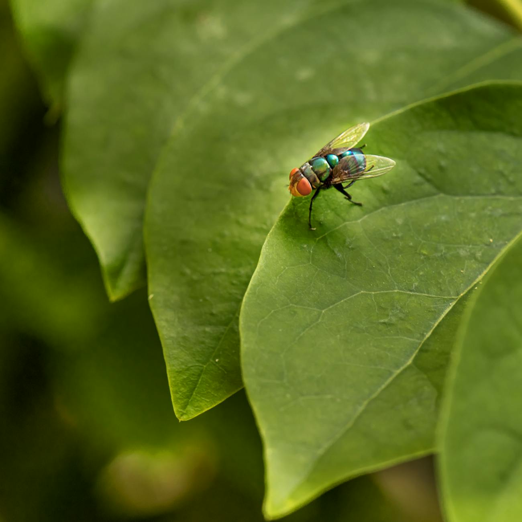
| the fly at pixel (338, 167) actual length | 0.012 m |
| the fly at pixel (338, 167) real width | 0.008 m |
